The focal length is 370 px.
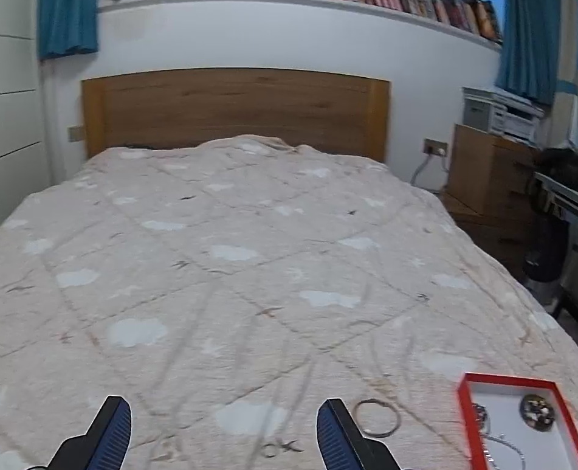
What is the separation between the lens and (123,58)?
1.669m

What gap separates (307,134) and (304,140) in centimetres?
3.6

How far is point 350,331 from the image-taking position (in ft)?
2.137

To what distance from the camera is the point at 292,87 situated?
5.904 ft

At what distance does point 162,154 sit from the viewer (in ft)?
5.187

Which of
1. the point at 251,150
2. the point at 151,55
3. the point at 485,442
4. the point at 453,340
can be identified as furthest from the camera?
the point at 151,55

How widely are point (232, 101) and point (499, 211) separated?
1487 millimetres

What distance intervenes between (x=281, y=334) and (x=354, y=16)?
1782mm

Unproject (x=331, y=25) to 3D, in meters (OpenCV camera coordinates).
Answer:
(0.263, -1.105, 1.741)

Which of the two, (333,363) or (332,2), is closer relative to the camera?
(333,363)

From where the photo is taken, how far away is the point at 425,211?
129.4 cm

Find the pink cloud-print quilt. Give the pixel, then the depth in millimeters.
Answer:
(216, 271), 801 millimeters

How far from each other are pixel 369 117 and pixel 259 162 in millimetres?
745

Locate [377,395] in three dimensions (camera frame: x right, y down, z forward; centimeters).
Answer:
(13.8, 23.0, 51.1)

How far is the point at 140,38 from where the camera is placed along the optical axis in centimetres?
164.0

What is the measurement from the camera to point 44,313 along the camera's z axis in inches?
23.47

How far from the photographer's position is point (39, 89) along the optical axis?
1600mm

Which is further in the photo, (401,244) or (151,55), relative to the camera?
(151,55)
